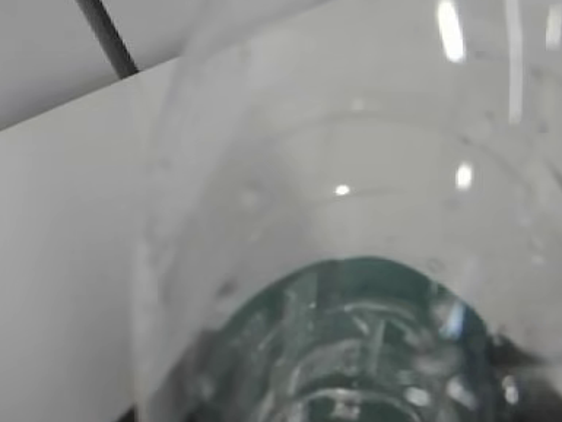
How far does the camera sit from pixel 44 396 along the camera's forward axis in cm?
25.5

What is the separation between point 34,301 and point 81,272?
1.9 cm

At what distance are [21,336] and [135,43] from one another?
0.12 metres

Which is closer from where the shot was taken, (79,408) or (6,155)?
(79,408)

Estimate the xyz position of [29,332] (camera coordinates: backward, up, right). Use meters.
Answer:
(-0.268, -0.043, -0.089)

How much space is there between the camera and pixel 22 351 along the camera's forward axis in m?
0.27

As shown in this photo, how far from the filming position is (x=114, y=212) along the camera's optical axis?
11.37 inches

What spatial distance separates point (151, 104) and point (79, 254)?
7.3cm

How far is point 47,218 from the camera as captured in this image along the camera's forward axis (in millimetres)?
292

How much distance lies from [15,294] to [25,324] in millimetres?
14

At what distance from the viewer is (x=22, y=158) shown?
0.31 m

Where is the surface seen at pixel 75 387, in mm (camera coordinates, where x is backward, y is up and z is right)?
(-255, -59, -69)

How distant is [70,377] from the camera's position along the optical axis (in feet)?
0.84

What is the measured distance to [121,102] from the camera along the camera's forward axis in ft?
1.04

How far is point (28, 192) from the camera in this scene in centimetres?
30.0
